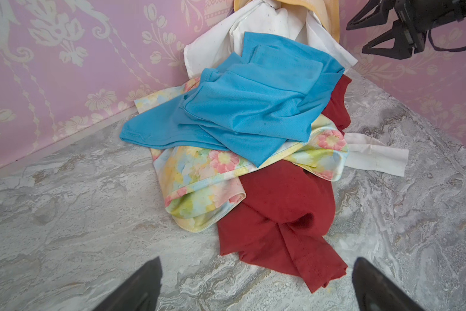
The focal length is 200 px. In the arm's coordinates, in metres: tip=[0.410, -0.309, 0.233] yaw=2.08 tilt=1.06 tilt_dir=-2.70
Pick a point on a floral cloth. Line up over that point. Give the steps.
Floral cloth: pixel (197, 173)
Where the gripper would land: (235, 290)
Offset right in the picture: about -0.062 m
Offset up in the picture: about 0.125 m
Picture right, in the arm's axes = (cos(yaw), sin(yaw)) = (cos(2.08), sin(2.08)) = (-0.487, 0.873)
Picture up, in the arm's axes = (-sin(yaw), cos(yaw)) = (-0.873, -0.487)
Move = offset right * picture right + offset up * picture up = -0.062 * (-0.487, 0.873) + 0.125 * (-0.873, -0.487) = (-0.079, -0.115) m
New position = tip + move = (0.410, -0.309) + (-0.079, -0.115) = (0.331, -0.424) m
Length of the move = sqrt((-0.079)^2 + (-0.115)^2) = 0.140 m
Lined up before moving (within 0.02 m)? 0.140 >= 0.02, so no
